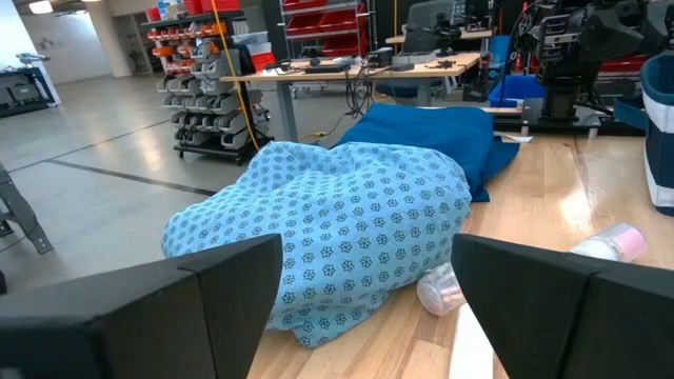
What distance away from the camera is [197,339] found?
61mm

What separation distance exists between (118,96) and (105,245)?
4.332 m

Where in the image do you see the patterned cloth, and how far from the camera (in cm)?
[337,232], 28.3 cm

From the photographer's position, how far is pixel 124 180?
9.247 ft

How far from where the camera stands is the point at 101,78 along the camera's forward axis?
5877 mm

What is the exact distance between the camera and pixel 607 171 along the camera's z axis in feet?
1.591

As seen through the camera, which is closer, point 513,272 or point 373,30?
point 513,272

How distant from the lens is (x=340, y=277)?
0.265 m

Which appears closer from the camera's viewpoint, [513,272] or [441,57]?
[513,272]

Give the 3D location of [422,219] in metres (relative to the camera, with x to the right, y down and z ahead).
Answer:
(0.072, 0.023, 0.295)

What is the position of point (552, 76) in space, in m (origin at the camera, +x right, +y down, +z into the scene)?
(0.373, -0.204, 0.593)

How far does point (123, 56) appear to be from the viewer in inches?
227.38

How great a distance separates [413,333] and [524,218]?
226 mm

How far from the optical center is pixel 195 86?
9.000 feet

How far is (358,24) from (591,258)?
4.063 meters

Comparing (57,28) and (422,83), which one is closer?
(422,83)

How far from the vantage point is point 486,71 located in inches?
84.49

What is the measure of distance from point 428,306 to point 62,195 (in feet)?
10.899

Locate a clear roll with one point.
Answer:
[442,290]
